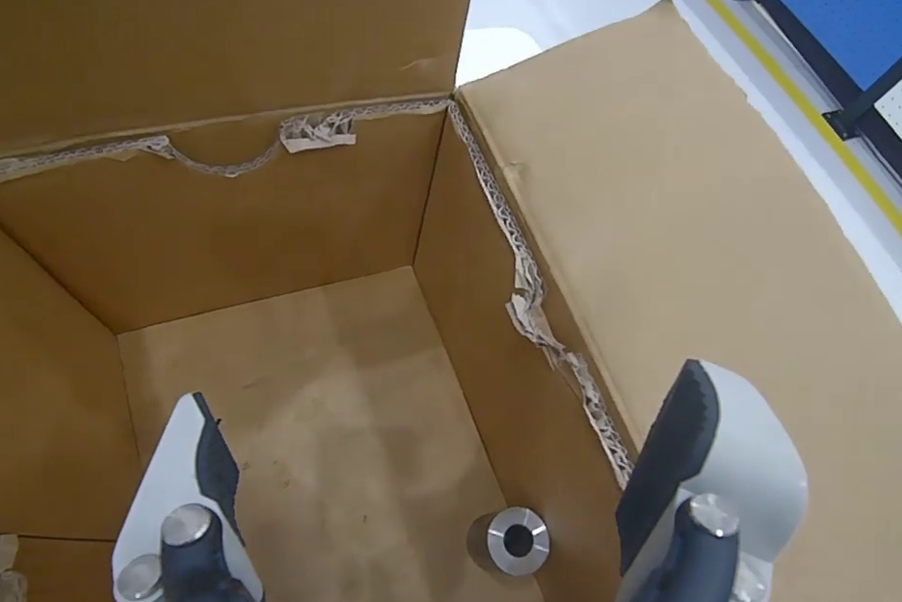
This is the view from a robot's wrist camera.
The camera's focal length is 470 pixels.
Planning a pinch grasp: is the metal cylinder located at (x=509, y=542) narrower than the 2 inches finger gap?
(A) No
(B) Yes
B
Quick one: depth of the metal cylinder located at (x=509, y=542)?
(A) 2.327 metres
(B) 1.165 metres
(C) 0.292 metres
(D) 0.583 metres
C
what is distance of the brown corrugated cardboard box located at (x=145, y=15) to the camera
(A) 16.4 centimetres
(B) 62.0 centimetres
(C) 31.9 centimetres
A
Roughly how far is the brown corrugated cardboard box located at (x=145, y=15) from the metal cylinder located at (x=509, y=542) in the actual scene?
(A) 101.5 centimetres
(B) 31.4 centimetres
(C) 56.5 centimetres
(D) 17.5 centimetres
B
